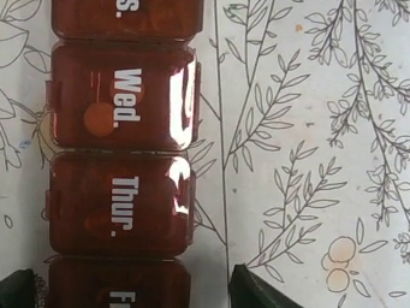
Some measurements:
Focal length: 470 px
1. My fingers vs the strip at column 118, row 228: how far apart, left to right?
Left 0.3 centimetres
